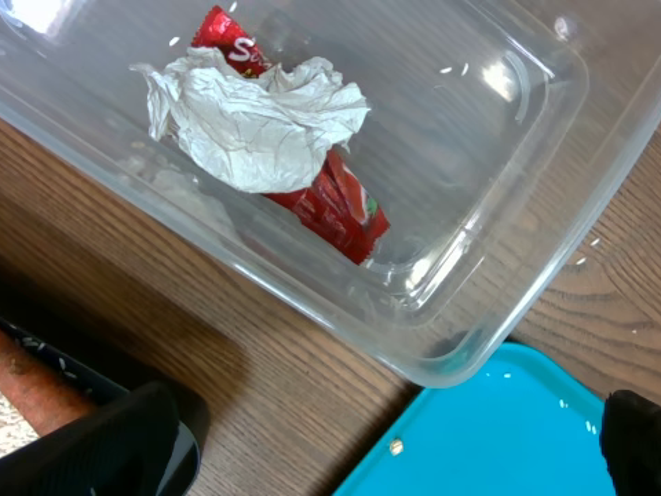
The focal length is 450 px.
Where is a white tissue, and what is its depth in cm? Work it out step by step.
Location: (259, 128)
Opposite edges: (149, 113), (356, 131)
Apparent span = √((356 - 149)² + (131 - 113)²) = 208 px
Real span ≈ 9.4 cm
Depth = focal length · real span / apparent span = 450 · 9.4 / 208 = 20.3 cm
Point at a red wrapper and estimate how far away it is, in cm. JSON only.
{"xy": [336, 208], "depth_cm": 22.7}
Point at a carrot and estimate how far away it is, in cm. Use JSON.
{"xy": [51, 405], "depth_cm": 22.6}
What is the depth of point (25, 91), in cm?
23.6
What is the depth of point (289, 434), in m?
0.269
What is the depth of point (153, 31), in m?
0.238
